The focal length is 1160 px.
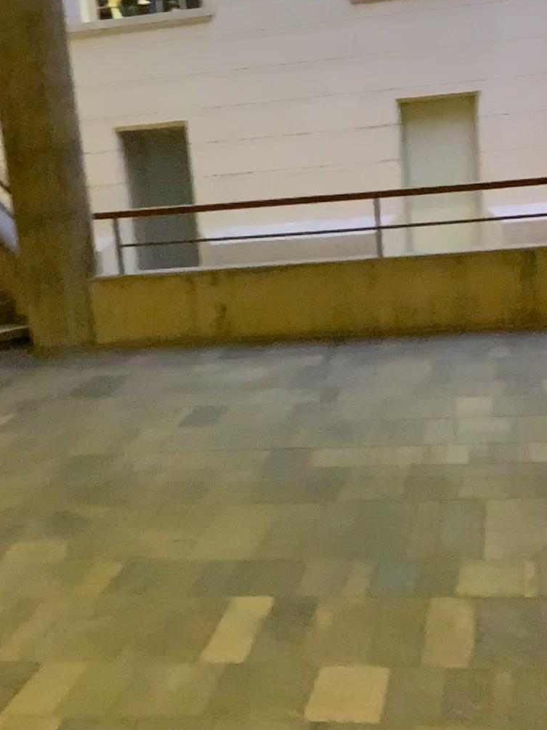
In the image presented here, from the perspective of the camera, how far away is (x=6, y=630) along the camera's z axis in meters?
3.56

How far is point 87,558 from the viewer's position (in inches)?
161

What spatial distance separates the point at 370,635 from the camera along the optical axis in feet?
10.8

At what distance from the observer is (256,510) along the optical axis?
174 inches

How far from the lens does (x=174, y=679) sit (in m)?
3.15

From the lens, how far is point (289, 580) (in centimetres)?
375

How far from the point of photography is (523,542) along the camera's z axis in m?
3.88

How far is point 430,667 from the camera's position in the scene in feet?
10.1
